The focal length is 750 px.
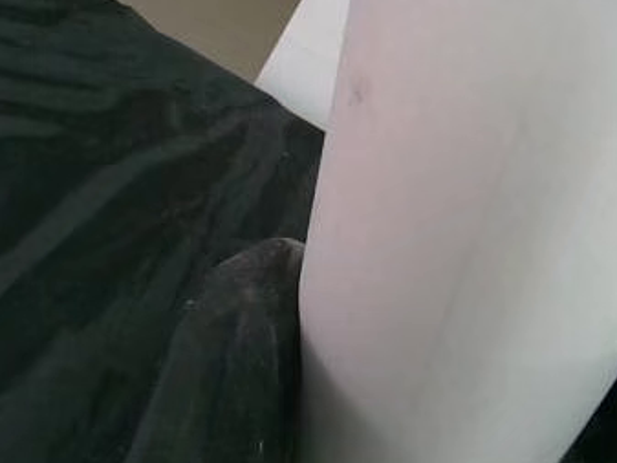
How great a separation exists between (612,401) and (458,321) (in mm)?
24

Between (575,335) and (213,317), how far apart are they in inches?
1.35

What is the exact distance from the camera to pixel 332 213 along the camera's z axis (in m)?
0.068

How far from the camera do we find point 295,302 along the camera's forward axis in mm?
78

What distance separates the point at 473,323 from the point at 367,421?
1.8cm

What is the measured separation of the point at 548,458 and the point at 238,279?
0.124 feet

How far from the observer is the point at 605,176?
0.054 metres

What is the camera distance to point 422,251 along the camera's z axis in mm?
60

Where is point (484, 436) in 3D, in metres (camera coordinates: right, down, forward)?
(0.017, 0.019, 0.068)

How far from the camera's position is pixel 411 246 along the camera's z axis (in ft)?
0.198

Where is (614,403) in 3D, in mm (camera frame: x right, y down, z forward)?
(31, 17, 72)

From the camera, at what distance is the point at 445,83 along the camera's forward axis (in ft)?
0.184

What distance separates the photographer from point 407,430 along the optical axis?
0.070 meters

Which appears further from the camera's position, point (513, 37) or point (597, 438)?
point (597, 438)

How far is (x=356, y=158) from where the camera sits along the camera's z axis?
0.063 metres

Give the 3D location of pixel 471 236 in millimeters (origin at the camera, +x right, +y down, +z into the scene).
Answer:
(13, 0, 57)

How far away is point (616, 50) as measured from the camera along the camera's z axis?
51mm

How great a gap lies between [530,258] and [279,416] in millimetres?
27

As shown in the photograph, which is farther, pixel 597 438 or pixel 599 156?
pixel 597 438
